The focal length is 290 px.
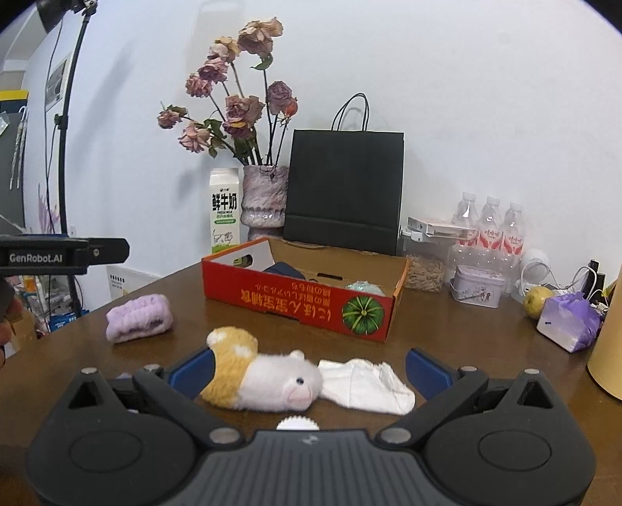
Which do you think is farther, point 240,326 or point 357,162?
point 357,162

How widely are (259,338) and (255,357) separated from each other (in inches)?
5.08

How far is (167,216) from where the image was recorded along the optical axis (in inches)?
36.61

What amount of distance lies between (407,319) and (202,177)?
724 millimetres

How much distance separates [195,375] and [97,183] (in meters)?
1.37

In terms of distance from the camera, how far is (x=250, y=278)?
44.2cm

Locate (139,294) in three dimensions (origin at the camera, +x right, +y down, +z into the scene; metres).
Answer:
(-0.333, 0.073, 0.490)

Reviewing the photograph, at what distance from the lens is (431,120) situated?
604mm

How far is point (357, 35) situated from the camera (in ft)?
1.98

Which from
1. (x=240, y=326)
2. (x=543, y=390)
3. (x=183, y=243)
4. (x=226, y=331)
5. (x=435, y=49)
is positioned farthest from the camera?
(x=183, y=243)

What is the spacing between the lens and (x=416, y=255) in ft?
1.92

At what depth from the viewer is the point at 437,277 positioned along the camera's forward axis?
0.57 metres

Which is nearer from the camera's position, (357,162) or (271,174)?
(357,162)

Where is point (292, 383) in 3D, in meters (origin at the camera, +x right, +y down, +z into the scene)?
(-0.016, 0.112, 0.232)

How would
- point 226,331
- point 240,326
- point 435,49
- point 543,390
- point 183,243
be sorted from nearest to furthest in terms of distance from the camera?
point 543,390 < point 226,331 < point 240,326 < point 435,49 < point 183,243

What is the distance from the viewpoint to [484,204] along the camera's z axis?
1.982ft

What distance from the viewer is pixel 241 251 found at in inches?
22.94

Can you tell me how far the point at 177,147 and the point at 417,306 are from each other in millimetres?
862

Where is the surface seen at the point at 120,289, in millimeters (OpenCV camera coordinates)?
(-858, 143, 1105)

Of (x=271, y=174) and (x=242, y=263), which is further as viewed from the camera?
(x=271, y=174)

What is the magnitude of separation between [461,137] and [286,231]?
0.48 meters

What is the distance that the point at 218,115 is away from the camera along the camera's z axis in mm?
786

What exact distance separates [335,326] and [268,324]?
10.0cm
